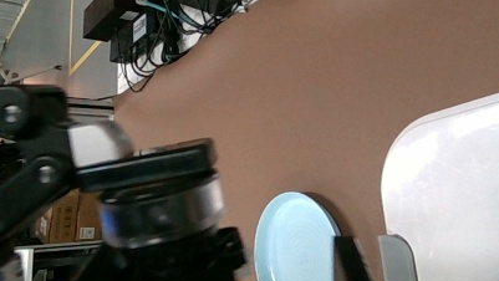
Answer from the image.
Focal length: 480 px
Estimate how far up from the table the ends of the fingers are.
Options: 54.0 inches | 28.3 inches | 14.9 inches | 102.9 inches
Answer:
14.9 inches
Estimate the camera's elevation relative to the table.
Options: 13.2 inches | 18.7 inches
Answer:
18.7 inches
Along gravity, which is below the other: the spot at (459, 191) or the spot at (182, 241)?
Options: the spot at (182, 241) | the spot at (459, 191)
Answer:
the spot at (459, 191)
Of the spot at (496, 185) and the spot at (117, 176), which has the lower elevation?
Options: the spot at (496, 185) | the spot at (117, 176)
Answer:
the spot at (496, 185)
